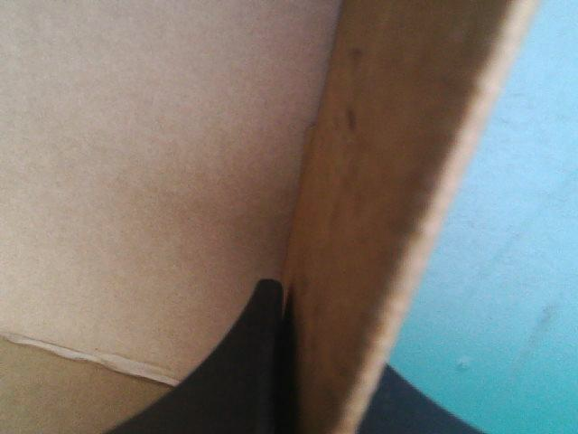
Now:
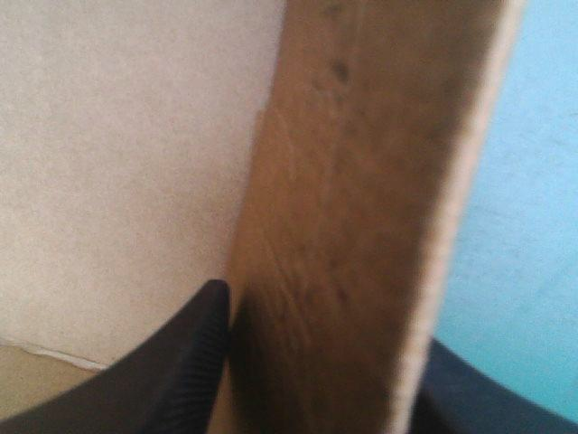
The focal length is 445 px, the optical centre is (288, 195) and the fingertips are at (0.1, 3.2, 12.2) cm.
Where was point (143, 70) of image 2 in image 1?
[129, 66]
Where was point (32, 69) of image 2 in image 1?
[6, 59]
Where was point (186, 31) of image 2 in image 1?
[174, 27]
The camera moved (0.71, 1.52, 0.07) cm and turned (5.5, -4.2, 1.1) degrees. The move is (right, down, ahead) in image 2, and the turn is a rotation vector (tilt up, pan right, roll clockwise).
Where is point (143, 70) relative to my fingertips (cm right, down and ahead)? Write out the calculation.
Match in image 1: (129, 66)
Lens distortion: small
Corrected for the turn = (129, 66) rotated by (-5.5, 4.2, -1.1) degrees = (166, 116)
Disparity in y = 116 - 70 = 46 px
Pixels from centre = 116 - 195 = -79 px
Depth = (focal length × move down - pixels from centre × move ahead) / disparity = (445 × 1.52 - (-79) × 0.07) / 46 = (676.4 - (-5.53)) / 46 = 681.93 / 46 = 14.8 cm
Right of the camera = (x - centre x) × depth / focal length = (143 - 288) × 14.8 / 445 = -4.8 cm
Down from the camera = (y - centre y) × depth / focal length = (70 - 195) × 14.8 / 445 = -4.2 cm
Offset = (right, down, depth) - fingertips = (-4.8, -4.2, 14.8) - (0.1, 3.2, 12.2) = (-4.9, -7.4, 2.6) cm
Between the fingers? no
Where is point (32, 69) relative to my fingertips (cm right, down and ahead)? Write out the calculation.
Match in image 1: (6, 59)
Lens distortion: small
Corrected for the turn = (6, 59) rotated by (-5.5, 4.2, -1.1) degrees = (54, 114)
Disparity in y = 114 - 69 = 45 px
Pixels from centre = 114 - 195 = -81 px
Depth = (focal length × move down - pixels from centre × move ahead) / disparity = (445 × 1.52 - (-81) × 0.07) / 45 = (676.4 - (-5.67)) / 45 = 682.07 / 45 = 15.2 cm
Right of the camera = (x - centre x) × depth / focal length = (32 - 288) × 15.2 / 445 = -8.7 cm
Down from the camera = (y - centre y) × depth / focal length = (69 - 195) × 15.2 / 445 = -4.3 cm
Offset = (right, down, depth) - fingertips = (-8.7, -4.3, 15.2) - (0.1, 3.2, 12.2) = (-8.8, -7.5, 3.0) cm
Between the fingers? no
